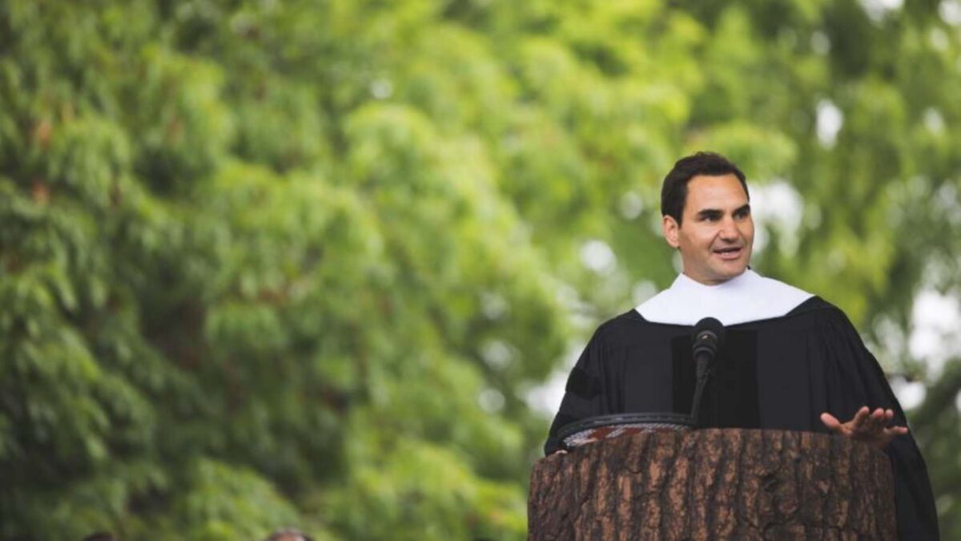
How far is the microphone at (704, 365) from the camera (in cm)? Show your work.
Edge pixels: (712, 317), (692, 428)
Physical span parallel to the image plane ≈ 26.1 cm
Span in the image = √((712 - 692)² + (428 - 317)²) = 113 px
Focal length ≈ 4190 px
Depth = focal length × physical span / span in the image = 4190 × 26.1 / 113 = 967.8 cm
